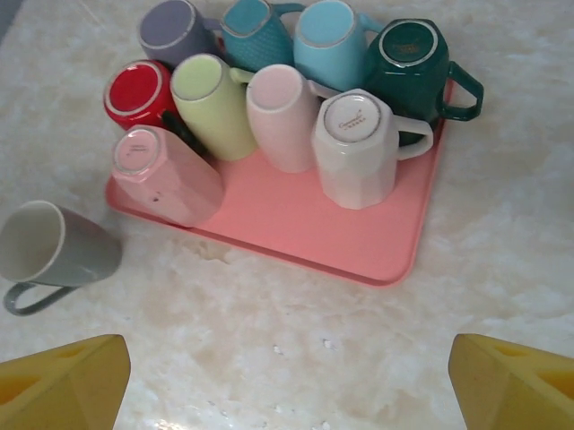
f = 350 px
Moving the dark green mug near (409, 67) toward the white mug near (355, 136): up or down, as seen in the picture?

down

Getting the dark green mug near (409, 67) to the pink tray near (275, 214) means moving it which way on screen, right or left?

left

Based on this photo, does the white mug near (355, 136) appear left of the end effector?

nope

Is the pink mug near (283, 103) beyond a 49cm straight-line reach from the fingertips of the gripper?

nope

